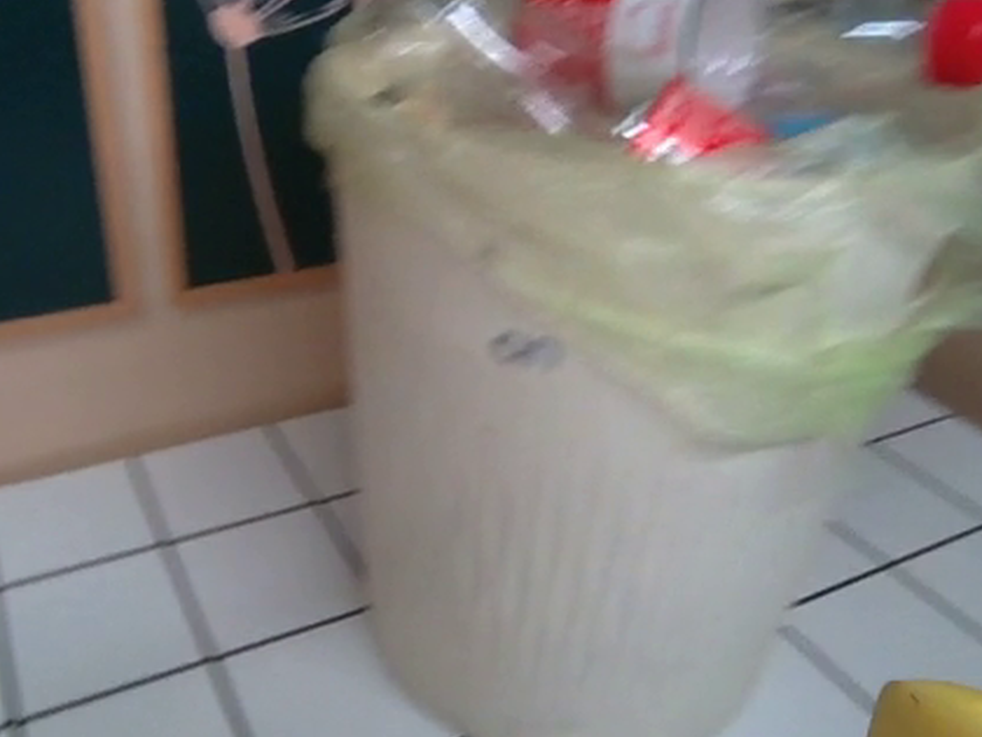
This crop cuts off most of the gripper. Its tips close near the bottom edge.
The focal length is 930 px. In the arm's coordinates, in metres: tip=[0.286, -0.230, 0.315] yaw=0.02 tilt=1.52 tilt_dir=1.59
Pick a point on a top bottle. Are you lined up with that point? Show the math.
Top bottle: at (709, 26)
Where the gripper would land if lowered straight down: below the image
Offset right in the image ≈ 0.118 m
Offset up in the image ≈ 0.322 m
Image right, in the arm's axes = (cos(yaw), sin(yaw)) = (cos(0.02), sin(0.02)) = (1.000, 0.020)
Image up, in the arm's axes = (-sin(yaw), cos(yaw)) = (-0.020, 1.000)
Move = offset right · image right + offset up · image up = 0.118 · (1.000, 0.020) + 0.322 · (-0.020, 1.000) = (0.112, 0.324) m
New position = tip + move = (0.286, -0.230) + (0.112, 0.324) = (0.398, 0.094) m
Length of the move = √(0.112² + 0.324²) = 0.343 m
Lined up (within 0.02 m)? 0.343 ≥ 0.02, so no
